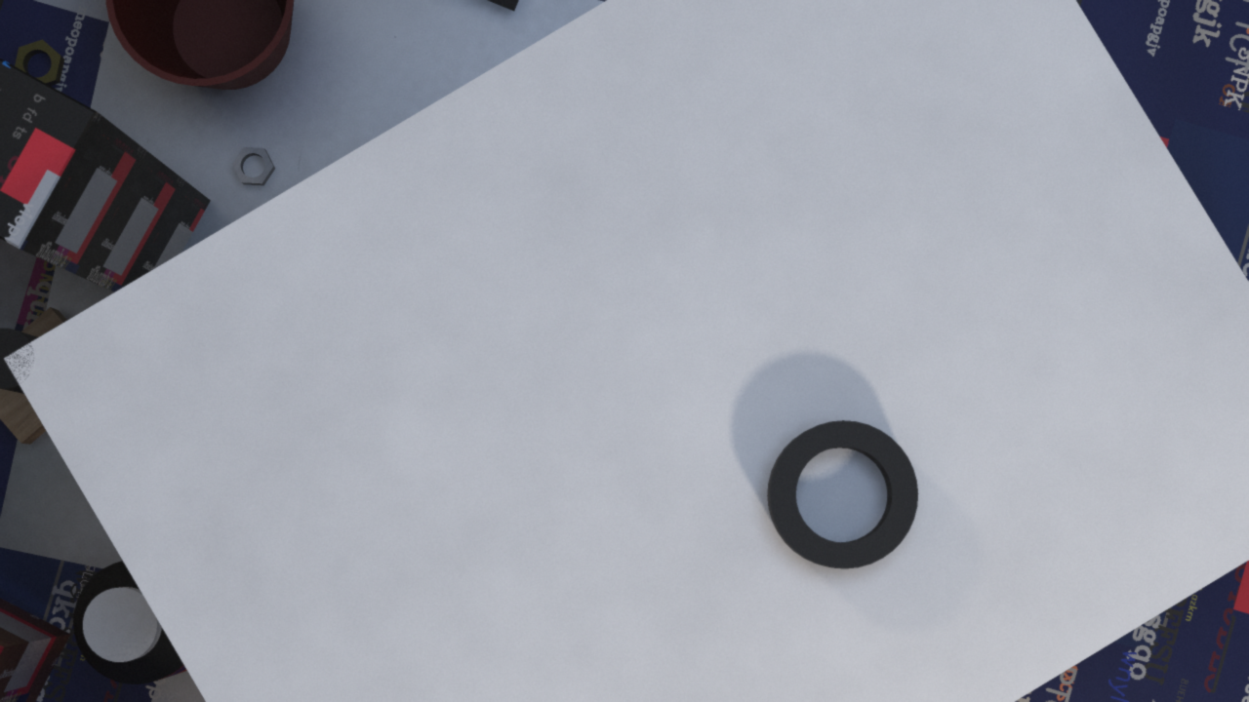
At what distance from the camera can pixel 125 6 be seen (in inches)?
50.27

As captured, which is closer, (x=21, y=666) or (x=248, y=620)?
(x=248, y=620)

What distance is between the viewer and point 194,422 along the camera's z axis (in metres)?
1.02

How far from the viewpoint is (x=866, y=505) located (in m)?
1.02

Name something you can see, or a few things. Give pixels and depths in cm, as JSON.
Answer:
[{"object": "nut", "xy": [242, 159], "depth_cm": 134.1}]

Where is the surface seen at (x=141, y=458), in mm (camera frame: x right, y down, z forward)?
(-164, 37, 1018)

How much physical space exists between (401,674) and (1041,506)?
0.22m

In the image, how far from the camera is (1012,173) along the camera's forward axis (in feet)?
3.36

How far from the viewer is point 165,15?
133.6 cm

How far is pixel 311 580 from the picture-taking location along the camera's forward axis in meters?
1.02

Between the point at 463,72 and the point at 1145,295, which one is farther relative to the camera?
the point at 463,72

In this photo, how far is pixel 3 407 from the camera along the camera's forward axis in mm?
1323

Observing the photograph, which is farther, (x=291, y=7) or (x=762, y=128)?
(x=291, y=7)

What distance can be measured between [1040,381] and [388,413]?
222 mm

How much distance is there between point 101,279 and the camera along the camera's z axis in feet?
3.98

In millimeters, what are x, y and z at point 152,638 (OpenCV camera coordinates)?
(-190, 116, 1209)

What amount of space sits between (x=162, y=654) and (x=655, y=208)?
339 mm

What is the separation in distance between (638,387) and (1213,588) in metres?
0.42
